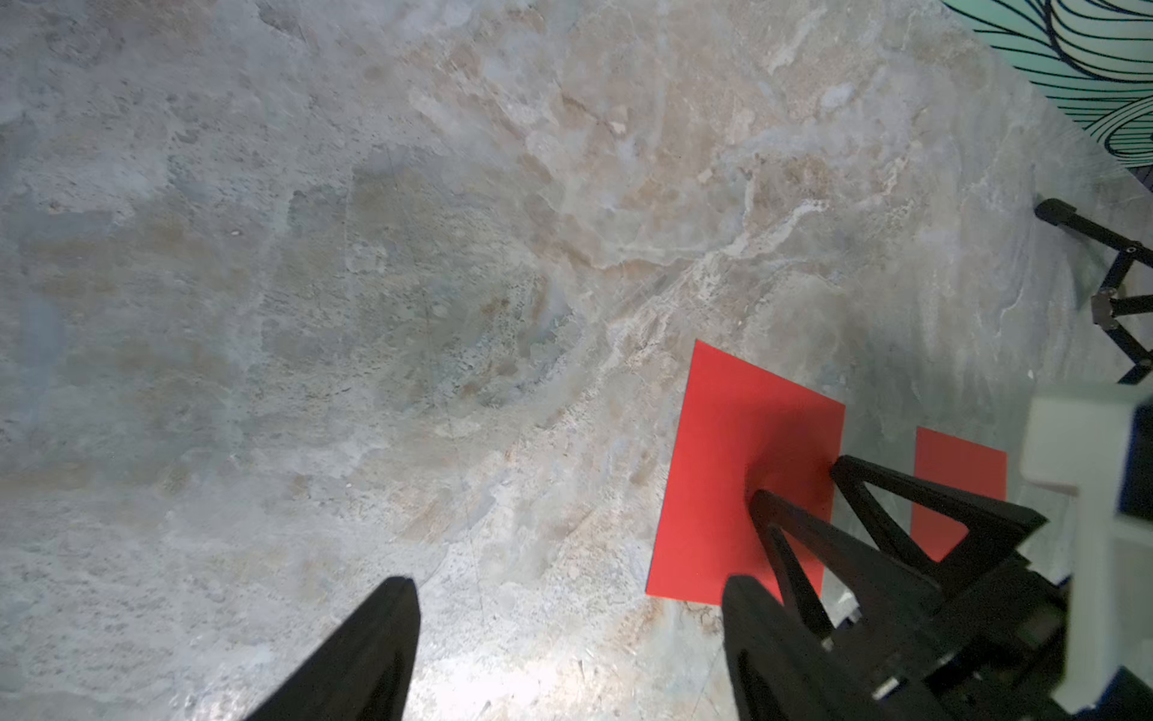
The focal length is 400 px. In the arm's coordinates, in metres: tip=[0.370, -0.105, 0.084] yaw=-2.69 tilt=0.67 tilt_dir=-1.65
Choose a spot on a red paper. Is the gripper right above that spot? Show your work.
Red paper: pixel (758, 429)
Going straight down, the gripper lands at: (496, 513)
Error right in the picture ≈ 0.148 m
Error up in the picture ≈ 0.030 m
Picture right, in the arm's axes = (cos(yaw), sin(yaw)) = (cos(-2.69), sin(-2.69)) = (-0.900, -0.436)
Picture up, in the arm's axes = (-sin(yaw), cos(yaw)) = (0.436, -0.900)
Move = error right · picture right + error up · picture up = 0.148 · (-0.900, -0.436) + 0.030 · (0.436, -0.900) = (-0.120, -0.092) m
Target = tip + move = (0.370, -0.105) + (-0.120, -0.092) = (0.250, -0.197) m
Distance to move = √((-0.120)² + (-0.092)²) = 0.151 m
Lined up (within 0.02 m)? 0.151 ≥ 0.02, so no
